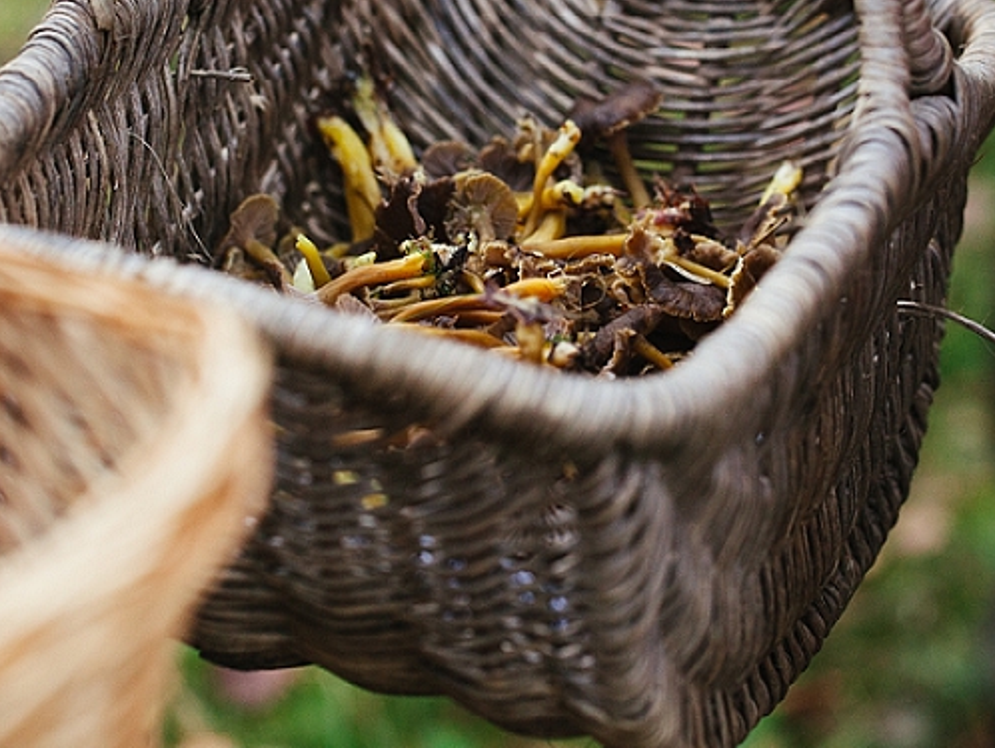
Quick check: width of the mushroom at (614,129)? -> 2.6 cm
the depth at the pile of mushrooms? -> 75.1 cm
